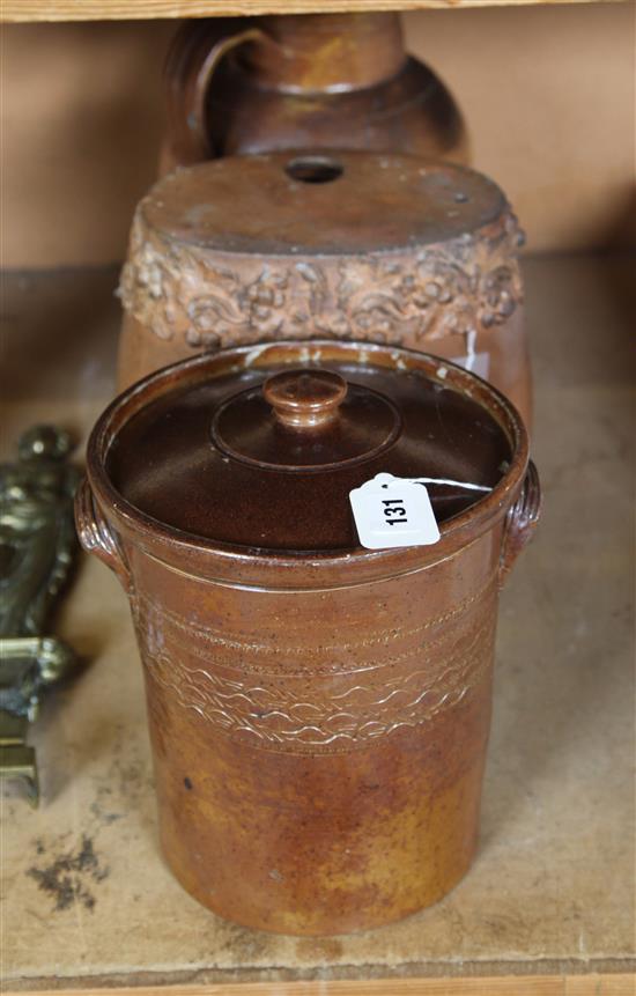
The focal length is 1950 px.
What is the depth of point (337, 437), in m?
1.08
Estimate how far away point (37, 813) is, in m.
1.24
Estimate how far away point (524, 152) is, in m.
1.97
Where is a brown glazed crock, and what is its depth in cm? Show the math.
Pixel: (312, 633)
Opposite edges: (289, 346), (335, 929)
Apparent size = √((335 − 289)² + (929 − 346)²) = 585 px
True size ≈ 32.3 cm
Depth = focal length × true size ÷ apparent size = 1950 × 32.3 ÷ 585 = 107.7 cm
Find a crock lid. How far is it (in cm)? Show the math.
Pixel: (298, 440)
Opposite edges: (108, 457), (503, 422)
Apparent size = √((503 − 108)² + (457 − 422)²) = 397 px
True size ≈ 22.0 cm
Depth = focal length × true size ÷ apparent size = 1950 × 22.0 ÷ 397 = 108.1 cm
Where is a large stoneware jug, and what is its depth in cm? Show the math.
Pixel: (302, 89)
Opposite edges: (165, 82), (450, 96)
Apparent size = √((450 − 165)² + (96 − 82)²) = 285 px
True size ≈ 22.9 cm
Depth = focal length × true size ÷ apparent size = 1950 × 22.9 ÷ 285 = 156.7 cm
